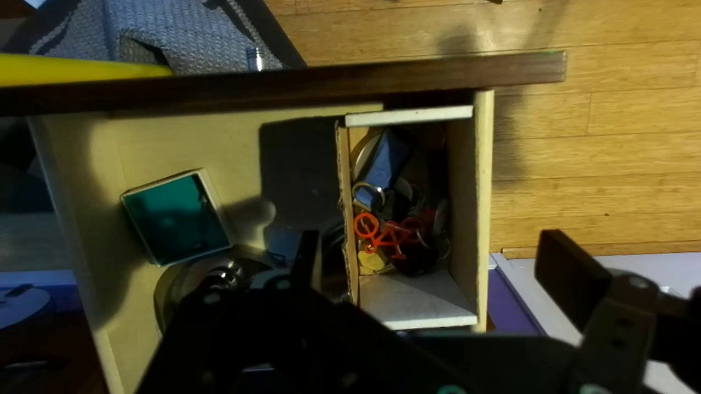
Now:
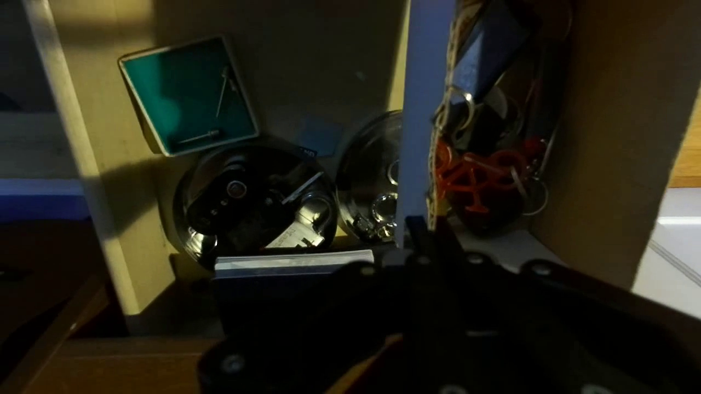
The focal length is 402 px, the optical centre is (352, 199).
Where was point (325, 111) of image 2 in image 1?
[287, 223]
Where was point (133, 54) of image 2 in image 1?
[132, 190]
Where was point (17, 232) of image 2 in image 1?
[63, 325]
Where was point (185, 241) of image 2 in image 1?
hidden
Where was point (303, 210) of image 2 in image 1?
hidden
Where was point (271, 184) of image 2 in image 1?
[246, 286]
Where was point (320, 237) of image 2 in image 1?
hidden
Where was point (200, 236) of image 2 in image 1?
hidden
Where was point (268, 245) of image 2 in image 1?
hidden
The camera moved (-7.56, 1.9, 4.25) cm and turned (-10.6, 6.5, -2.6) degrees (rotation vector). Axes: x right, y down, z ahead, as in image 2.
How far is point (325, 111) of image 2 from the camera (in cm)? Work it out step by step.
Same point in image 1: (287, 223)
Lens distortion: small
With the camera's turn undone = (287, 223) rotated by (10.6, -6.5, 2.6) degrees = (239, 144)
Shift in x = 239 - 325 = -86 px
Pixels from centre = 239 - 352 = -113 px
Depth = (focal length * move right - pixels from centre * move ahead) / shift = (402 * (-7.56) - (-113) * 4.25) / (-86) = (-3039.12 - (-480.25)) / (-86) = -2558.87 / (-86) = 29.8 cm
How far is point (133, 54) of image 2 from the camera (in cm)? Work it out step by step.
Same point in image 1: (132, 190)
Lens distortion: small
With the camera's turn undone = (132, 190) rotated by (10.6, -6.5, 2.6) degrees = (64, 99)
Shift in x = 64 - 133 = -69 px
Pixels from centre = 64 - 352 = -288 px
Depth = (focal length * move right - pixels from centre * move ahead) / shift = (402 * (-7.56) - (-288) * 4.25) / (-69) = (-3039.12 - (-1224)) / (-69) = -1815.12 / (-69) = 26.3 cm
